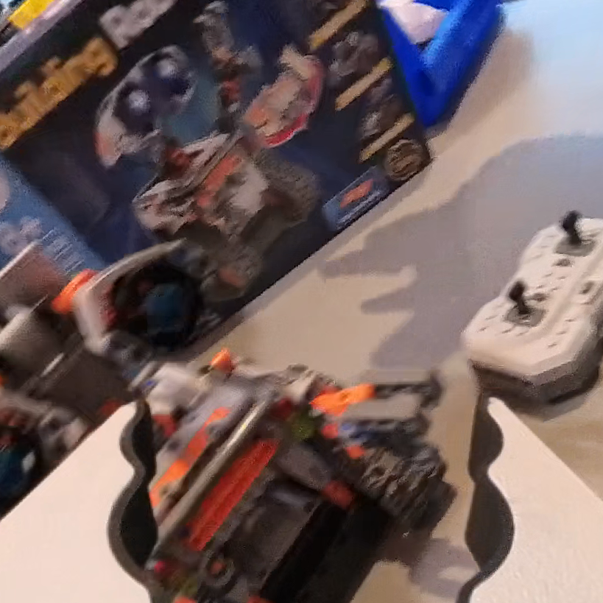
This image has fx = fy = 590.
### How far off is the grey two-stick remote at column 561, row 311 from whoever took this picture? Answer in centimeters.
29.7

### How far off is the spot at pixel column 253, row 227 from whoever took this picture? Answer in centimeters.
49.4

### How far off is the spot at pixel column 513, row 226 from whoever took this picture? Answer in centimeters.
41.9

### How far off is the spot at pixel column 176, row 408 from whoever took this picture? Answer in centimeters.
26.2

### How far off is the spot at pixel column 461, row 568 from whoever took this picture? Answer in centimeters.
25.4

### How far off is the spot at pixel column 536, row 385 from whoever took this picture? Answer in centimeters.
28.6

